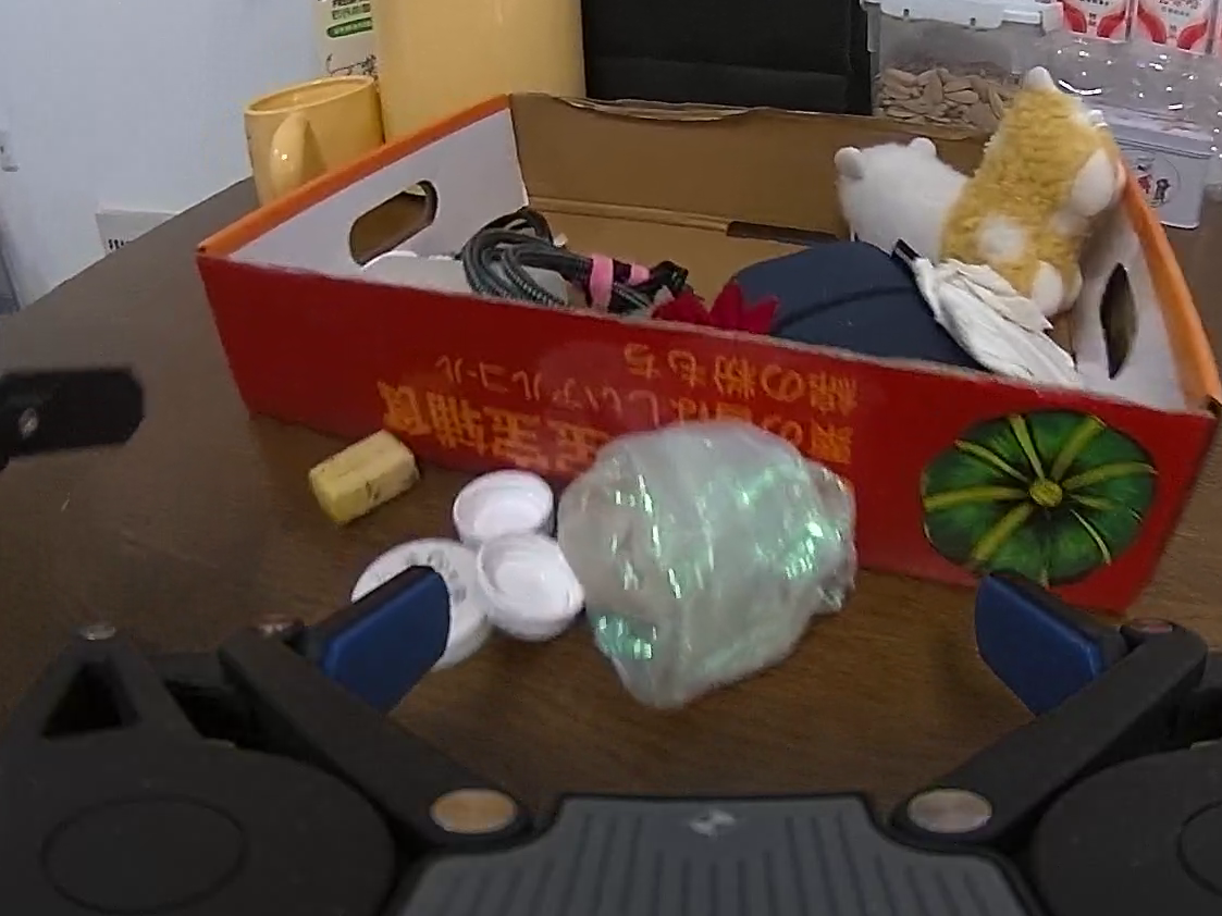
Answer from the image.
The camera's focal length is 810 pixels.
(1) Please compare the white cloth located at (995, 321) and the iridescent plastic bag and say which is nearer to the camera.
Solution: the iridescent plastic bag
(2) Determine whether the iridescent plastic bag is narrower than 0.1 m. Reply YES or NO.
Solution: YES
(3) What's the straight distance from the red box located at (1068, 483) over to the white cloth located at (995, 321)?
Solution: approx. 0.065 m
